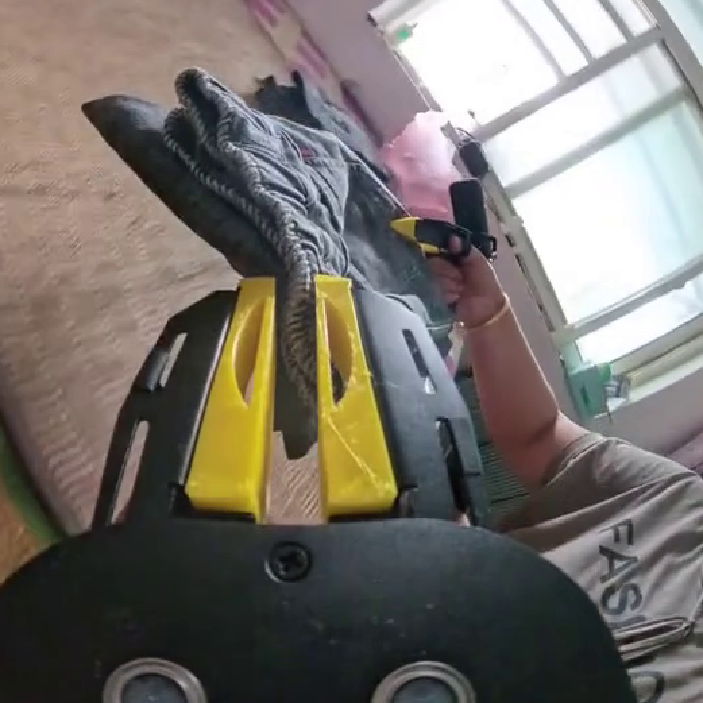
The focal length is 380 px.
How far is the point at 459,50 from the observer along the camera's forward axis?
1.834 m

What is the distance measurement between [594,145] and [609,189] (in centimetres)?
28.8

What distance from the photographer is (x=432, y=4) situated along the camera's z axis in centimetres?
171.7

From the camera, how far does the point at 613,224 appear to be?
2000mm

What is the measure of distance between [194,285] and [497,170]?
223.3cm

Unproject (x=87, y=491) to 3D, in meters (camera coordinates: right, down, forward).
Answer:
(-0.179, 0.108, 0.221)

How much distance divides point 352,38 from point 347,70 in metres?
0.230

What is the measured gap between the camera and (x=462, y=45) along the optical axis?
1.816m

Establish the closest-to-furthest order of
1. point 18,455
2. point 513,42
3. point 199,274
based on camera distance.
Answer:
point 18,455 → point 199,274 → point 513,42

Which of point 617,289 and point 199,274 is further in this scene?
point 617,289

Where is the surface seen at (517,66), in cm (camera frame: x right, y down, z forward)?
(109.8, -166.7, 178.9)

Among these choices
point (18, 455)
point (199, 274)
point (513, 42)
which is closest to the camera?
point (18, 455)

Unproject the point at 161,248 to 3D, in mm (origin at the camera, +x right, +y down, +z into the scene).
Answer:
(-204, -105, 362)

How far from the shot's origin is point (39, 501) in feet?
0.627

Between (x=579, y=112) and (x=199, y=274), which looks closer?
(x=199, y=274)

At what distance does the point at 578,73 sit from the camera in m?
1.682

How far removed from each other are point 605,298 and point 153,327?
2631 millimetres

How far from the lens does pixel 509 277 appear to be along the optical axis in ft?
7.091

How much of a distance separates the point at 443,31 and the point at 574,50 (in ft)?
2.834

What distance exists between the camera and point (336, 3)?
173.2 cm

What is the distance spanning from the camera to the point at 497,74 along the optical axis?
1.840 metres

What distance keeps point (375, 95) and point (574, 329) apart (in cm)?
194.3

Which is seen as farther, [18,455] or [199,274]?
[199,274]
